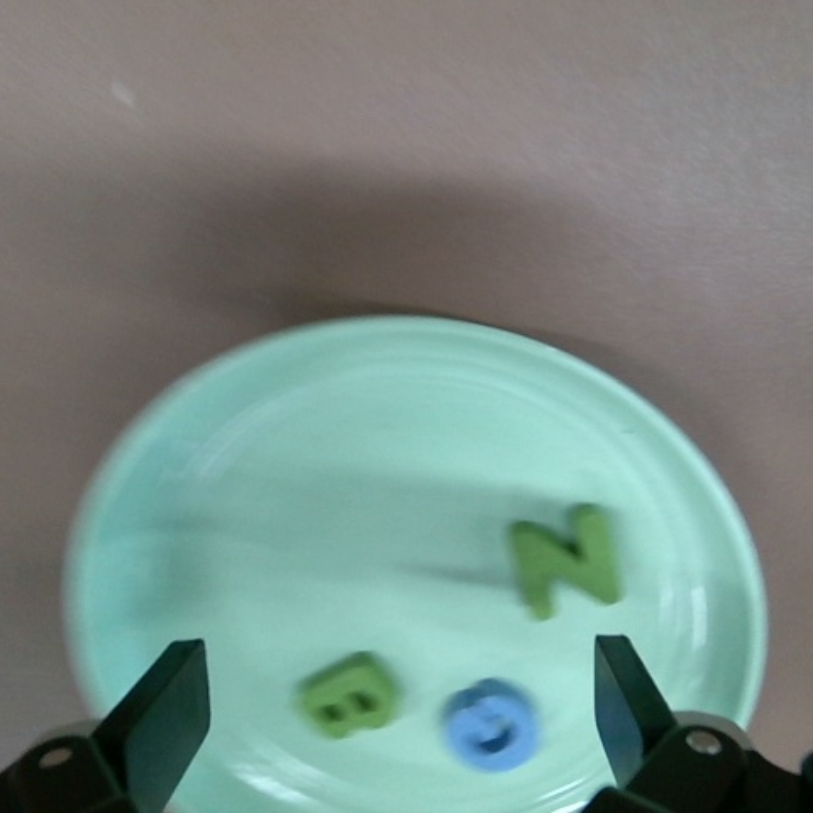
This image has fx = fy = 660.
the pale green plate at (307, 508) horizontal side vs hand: Left
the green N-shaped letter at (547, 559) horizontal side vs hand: Right
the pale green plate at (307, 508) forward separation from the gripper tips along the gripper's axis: 4 centimeters
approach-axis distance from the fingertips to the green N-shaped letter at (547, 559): 3 centimeters
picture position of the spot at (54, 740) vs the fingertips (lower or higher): Lower
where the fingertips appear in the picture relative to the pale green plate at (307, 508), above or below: Below
